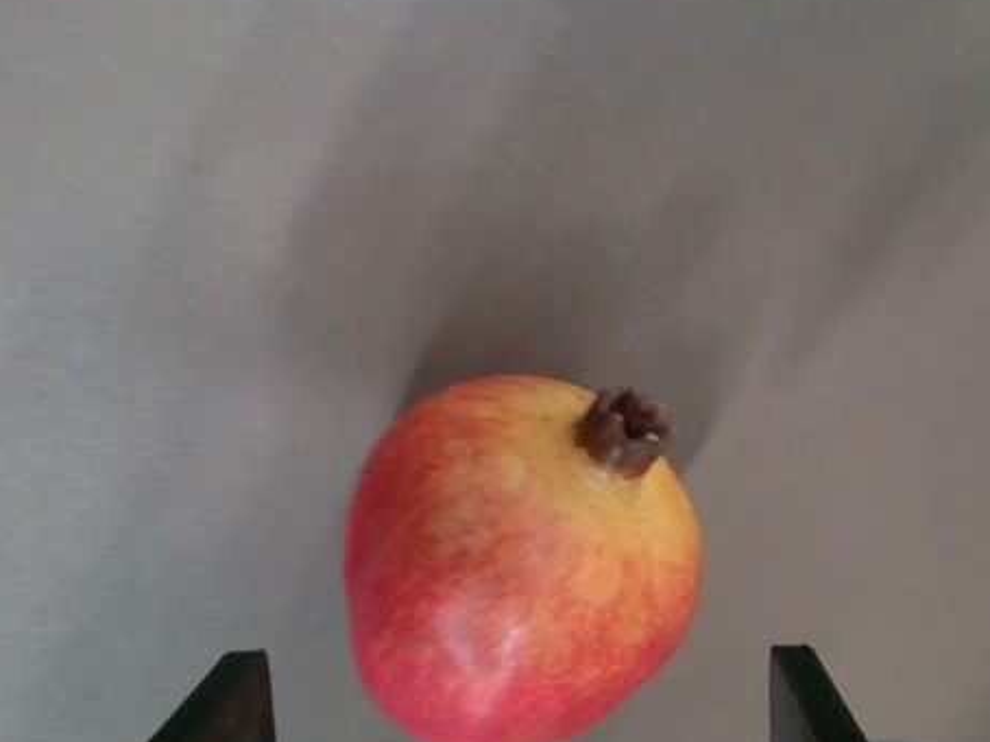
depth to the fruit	148 mm
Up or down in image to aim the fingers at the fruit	up
